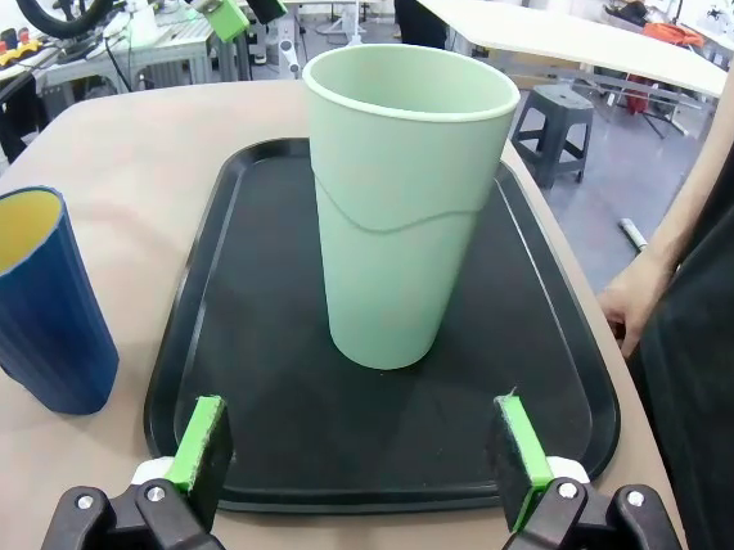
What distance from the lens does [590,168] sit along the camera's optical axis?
2.265 m

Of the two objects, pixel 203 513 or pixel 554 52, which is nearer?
pixel 203 513

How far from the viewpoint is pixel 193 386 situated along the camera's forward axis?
0.247 m

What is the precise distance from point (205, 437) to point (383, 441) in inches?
5.27

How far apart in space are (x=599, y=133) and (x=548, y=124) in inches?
39.09

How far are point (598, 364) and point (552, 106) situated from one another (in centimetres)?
193.9

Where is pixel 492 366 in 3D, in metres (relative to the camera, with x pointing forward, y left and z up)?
(0.269, -0.076, -0.055)

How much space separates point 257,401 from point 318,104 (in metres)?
0.160

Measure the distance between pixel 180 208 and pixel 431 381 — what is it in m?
0.258

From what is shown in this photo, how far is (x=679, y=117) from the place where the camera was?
3.043 metres

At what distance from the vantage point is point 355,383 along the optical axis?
0.840 ft

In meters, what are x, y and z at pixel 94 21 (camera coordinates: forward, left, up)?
(0.345, 0.260, 0.249)

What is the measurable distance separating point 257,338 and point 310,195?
0.153m

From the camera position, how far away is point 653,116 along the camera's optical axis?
2.998 metres

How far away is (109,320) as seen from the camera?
11.13 inches

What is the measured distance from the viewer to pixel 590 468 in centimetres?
21.0

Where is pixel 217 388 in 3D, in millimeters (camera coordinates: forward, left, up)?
(248, 84, -64)

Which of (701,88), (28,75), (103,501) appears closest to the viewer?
(103,501)

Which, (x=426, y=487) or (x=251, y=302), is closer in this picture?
(x=426, y=487)

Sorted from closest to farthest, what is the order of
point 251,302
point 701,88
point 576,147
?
point 251,302
point 701,88
point 576,147

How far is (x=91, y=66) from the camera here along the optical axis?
48.07 inches

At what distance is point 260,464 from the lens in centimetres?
21.7

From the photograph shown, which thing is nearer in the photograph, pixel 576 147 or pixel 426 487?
pixel 426 487
